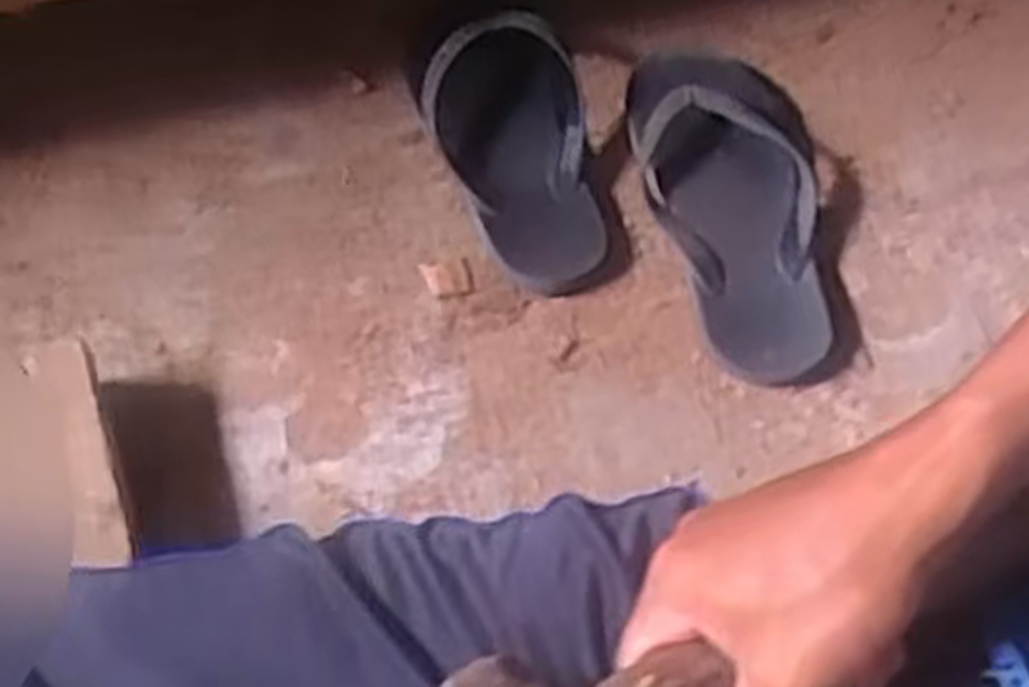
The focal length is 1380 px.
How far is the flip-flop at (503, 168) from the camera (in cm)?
87.4
